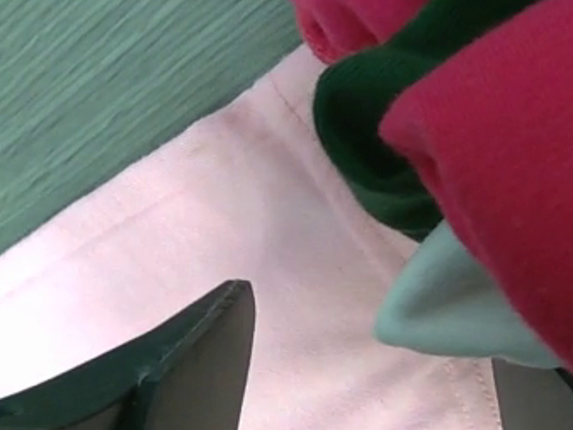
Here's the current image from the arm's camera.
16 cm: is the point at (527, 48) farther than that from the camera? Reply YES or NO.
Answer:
NO
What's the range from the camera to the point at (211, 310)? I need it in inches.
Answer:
5 in
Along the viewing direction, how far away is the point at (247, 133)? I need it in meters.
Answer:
0.16 m
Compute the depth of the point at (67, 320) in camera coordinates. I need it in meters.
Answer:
0.21 m
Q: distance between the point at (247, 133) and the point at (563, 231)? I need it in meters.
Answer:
0.11 m
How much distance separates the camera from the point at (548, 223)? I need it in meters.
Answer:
0.06 m
